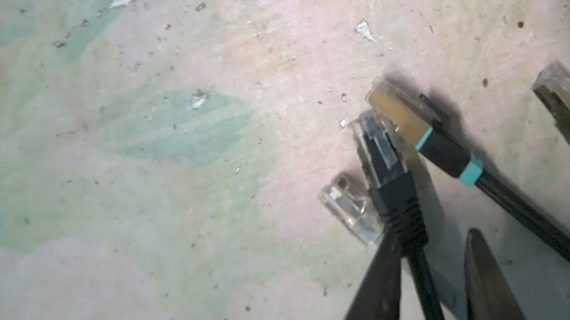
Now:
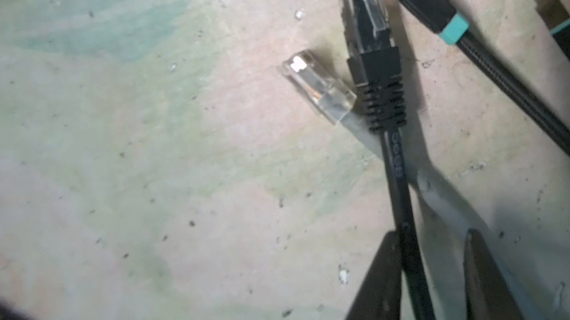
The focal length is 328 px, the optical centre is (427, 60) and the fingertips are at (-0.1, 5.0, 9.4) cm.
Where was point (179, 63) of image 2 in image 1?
[242, 166]
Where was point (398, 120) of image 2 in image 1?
[421, 240]
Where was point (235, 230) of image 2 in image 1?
[285, 316]
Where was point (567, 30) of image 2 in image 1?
out of view
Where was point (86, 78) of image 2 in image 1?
[168, 179]
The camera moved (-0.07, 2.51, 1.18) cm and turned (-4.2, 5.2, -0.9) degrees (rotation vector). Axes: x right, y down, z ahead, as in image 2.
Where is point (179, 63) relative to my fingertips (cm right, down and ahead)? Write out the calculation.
Match in image 1: (242, 166)
Lens distortion: small, but non-square pixels can throw off triangulation
Estimated depth: about 10.0 cm
Right of the camera = (x - centre x) * depth / focal length = (179 - 427) * 10.0 / 328 = -7.6 cm
Down from the camera = (y - centre y) * depth / focal length = (63 - 60) * 10.0 / 328 = 0.1 cm
From the fingertips = (right, down, depth) - fingertips = (-7.6, 0.1, 10.0) - (-0.1, 5.0, 9.4) = (-7.5, -4.9, 0.6) cm
If I closed now, would that point be between the fingertips? no
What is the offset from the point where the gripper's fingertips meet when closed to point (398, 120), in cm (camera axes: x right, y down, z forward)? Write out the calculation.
Match in image 1: (421, 240)
Lens distortion: small, but non-square pixels can throw off triangulation
Estimated depth: about 9.6 cm
Right of the camera = (x - centre x) * depth / focal length = (398 - 427) * 9.6 / 328 = -0.8 cm
Down from the camera = (y - centre y) * depth / focal length = (120 - 60) * 9.6 / 328 = 1.8 cm
From the fingertips = (right, down, depth) - fingertips = (-0.8, 1.8, 9.6) - (-0.1, 5.0, 9.4) = (-0.7, -3.2, 0.2) cm
If I closed now, would that point be between the fingertips? no
